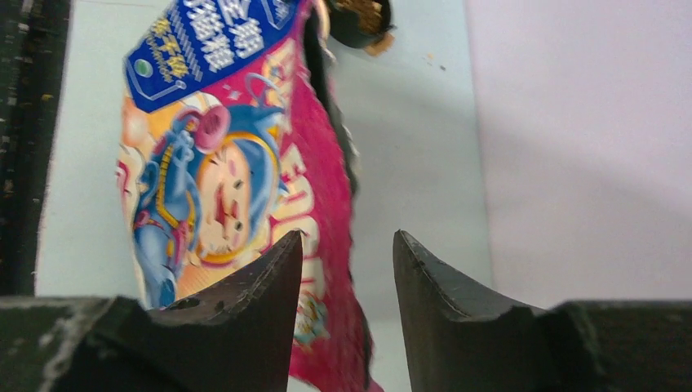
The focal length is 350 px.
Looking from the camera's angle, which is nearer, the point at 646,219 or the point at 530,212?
the point at 646,219

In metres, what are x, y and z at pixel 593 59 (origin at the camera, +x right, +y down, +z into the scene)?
(0.422, -0.238, 0.598)

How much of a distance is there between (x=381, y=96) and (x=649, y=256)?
1.578ft

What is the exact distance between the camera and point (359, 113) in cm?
57.5

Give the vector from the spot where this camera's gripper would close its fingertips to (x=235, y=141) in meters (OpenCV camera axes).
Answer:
(-0.073, -0.053, 0.079)

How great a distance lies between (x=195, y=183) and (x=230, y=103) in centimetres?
6.0

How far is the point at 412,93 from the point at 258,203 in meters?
0.52

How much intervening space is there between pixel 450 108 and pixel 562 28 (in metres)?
0.24

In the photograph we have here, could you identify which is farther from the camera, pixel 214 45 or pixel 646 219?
pixel 646 219

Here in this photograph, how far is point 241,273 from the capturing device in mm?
97

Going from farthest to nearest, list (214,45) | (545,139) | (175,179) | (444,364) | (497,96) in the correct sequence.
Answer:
1. (497,96)
2. (545,139)
3. (175,179)
4. (214,45)
5. (444,364)

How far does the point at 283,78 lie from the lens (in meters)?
0.21

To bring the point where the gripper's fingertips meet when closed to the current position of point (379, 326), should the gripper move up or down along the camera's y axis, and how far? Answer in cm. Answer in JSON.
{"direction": "down", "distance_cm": 17.7}

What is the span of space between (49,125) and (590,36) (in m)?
0.79

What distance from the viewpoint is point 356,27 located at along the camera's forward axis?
0.53 meters

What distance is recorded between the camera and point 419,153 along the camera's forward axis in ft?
2.11

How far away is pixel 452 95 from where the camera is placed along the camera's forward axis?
732 mm

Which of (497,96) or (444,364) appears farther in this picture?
(497,96)

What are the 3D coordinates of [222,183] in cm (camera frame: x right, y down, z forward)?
(-8.3, -0.9, 22.9)

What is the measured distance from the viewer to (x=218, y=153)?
236 mm

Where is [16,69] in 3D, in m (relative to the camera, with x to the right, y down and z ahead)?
(-0.311, -0.121, 0.327)

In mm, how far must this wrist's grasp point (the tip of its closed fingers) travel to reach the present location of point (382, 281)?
415

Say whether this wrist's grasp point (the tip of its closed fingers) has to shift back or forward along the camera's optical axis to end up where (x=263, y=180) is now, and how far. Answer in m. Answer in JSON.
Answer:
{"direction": "forward", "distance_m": 0.060}

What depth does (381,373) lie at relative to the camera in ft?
1.70

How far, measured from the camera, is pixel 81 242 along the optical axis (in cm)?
33.8

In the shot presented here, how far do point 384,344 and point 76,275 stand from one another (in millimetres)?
399

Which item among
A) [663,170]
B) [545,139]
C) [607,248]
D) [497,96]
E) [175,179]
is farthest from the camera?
[497,96]
